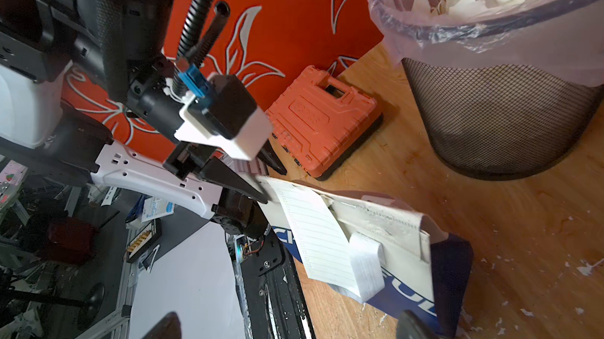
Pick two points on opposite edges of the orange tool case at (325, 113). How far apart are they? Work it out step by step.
Actual size ≈ 19.0 cm
Edge pixels: (287, 151), (352, 87)
Apparent size = √((352 - 287)² + (151 - 87)²) = 91 px
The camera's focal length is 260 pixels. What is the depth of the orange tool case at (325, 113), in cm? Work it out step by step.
Depth = focal length × actual size / apparent size = 260 × 19.0 / 91 = 54.3 cm
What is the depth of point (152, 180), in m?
0.42
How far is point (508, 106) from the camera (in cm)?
25.8
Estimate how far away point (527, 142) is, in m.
0.30
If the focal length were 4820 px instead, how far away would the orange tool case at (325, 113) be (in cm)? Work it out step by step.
Depth = focal length × actual size / apparent size = 4820 × 19.0 / 91 = 1006.4 cm
